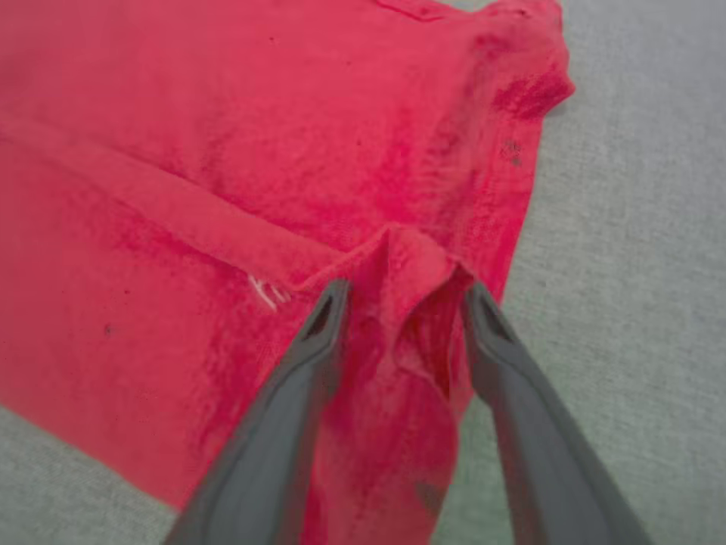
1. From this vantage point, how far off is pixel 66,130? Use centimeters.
That's 15.6 centimeters.
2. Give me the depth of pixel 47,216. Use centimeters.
Pixel 47,216 sits about 14.3 centimeters away.
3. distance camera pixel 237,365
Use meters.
The camera is 0.121 meters from pixel 237,365.
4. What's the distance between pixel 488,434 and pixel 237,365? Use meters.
Best guess: 0.082 meters.
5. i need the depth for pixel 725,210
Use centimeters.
I'd say 13.8 centimeters.
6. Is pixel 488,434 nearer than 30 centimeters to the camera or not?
yes
